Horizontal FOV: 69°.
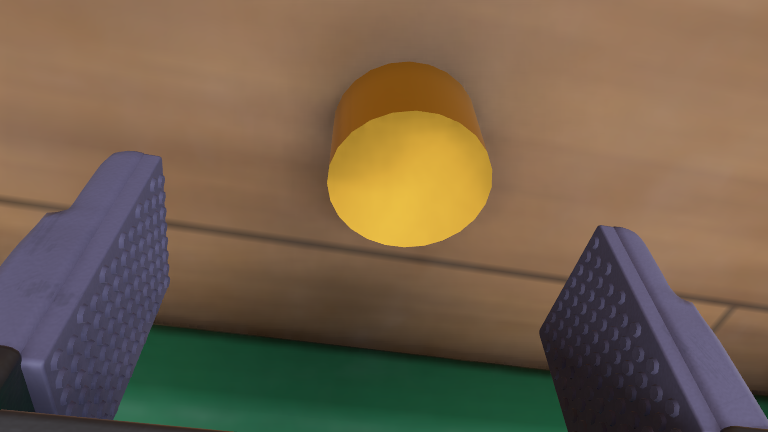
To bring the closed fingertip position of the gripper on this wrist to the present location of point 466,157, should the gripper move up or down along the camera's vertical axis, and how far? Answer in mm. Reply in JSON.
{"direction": "up", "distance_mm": 24}

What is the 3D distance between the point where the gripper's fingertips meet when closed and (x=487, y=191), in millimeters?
39

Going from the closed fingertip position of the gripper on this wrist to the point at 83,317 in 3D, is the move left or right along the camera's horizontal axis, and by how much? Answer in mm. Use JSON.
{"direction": "left", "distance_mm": 42}

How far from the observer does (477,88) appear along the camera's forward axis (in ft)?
0.539

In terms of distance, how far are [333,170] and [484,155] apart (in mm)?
39

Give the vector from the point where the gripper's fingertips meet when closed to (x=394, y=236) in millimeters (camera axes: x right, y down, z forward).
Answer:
(5, -3, 29)

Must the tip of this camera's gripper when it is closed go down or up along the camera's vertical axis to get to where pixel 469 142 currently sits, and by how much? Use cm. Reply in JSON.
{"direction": "up", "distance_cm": 2.8}

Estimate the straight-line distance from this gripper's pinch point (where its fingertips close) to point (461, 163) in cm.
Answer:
3.5

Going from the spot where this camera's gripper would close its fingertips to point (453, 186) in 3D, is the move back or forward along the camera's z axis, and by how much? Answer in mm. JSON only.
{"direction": "forward", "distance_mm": 18}

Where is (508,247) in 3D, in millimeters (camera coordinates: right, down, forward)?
(45, 11, 203)

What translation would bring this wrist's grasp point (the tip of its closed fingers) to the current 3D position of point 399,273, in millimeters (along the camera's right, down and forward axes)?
(8, 13, 79)

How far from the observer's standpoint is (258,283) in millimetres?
212

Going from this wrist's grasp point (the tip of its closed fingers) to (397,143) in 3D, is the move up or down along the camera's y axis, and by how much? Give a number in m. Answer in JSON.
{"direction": "up", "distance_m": 0.027}

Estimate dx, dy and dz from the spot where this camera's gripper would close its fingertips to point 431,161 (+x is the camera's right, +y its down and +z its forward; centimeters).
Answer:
(1.4, -2.3, 1.3)

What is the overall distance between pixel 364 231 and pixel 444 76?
0.049 meters

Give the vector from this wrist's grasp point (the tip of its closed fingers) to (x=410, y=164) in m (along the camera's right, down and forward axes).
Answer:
(0.009, -0.023, 0.014)

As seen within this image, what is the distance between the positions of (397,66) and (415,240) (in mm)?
50

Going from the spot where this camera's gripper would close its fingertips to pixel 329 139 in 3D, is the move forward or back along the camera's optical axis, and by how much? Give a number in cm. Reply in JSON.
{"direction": "forward", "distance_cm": 4.3}

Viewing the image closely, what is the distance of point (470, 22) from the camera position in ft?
0.499

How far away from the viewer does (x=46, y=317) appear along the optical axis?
78mm
